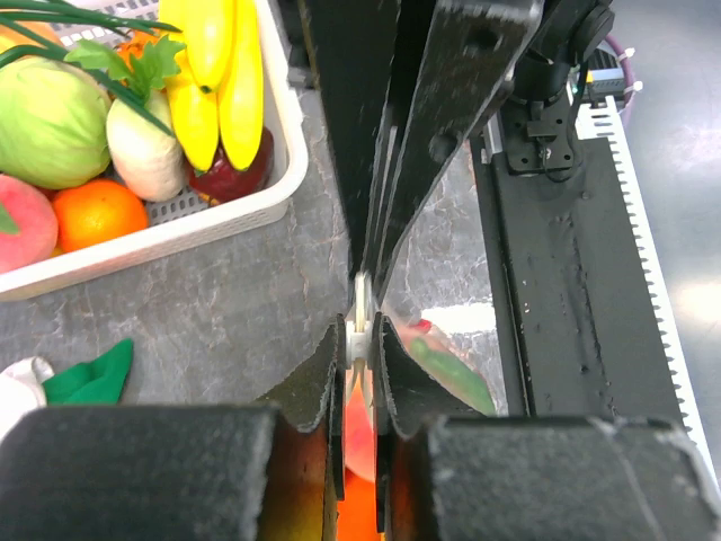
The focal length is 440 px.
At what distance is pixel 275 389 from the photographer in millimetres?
90

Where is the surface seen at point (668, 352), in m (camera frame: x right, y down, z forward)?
(0.251, 0.066, 0.364)

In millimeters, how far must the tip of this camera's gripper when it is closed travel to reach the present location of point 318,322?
249

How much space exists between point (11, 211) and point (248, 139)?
0.170 metres

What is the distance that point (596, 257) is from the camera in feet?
1.283

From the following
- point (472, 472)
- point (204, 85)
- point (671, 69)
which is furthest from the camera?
point (671, 69)

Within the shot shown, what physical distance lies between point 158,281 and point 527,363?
1.126ft

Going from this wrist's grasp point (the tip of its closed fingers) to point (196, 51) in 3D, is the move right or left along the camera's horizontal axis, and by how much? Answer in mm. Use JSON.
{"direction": "left", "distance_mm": 111}

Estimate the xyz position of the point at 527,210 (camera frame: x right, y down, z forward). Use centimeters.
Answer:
(15.0, -5.8, 41.1)

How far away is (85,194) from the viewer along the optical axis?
1.174 feet

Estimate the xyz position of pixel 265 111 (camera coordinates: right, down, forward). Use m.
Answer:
(-0.090, -0.144, 0.392)

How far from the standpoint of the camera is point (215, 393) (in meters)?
0.381

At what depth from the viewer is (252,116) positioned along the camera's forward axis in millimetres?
333

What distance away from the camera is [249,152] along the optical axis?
1.140 ft

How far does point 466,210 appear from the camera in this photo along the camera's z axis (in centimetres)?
41.6

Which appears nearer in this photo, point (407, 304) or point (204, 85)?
point (204, 85)

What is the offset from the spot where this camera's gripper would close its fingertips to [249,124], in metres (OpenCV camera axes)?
(-0.087, -0.131, 0.185)

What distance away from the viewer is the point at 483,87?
0.106 meters

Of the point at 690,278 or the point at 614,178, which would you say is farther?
the point at 614,178

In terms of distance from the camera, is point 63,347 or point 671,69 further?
point 671,69

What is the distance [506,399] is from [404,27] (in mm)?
322

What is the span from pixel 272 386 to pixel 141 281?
165 mm

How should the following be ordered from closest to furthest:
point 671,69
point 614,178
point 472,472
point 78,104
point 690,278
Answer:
1. point 472,472
2. point 78,104
3. point 690,278
4. point 614,178
5. point 671,69

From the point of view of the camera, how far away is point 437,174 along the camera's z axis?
0.131m

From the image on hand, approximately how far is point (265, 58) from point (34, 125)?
174 millimetres

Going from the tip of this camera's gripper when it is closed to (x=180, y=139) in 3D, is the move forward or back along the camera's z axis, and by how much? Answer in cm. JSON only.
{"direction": "forward", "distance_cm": 18.0}

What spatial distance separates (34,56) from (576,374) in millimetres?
492
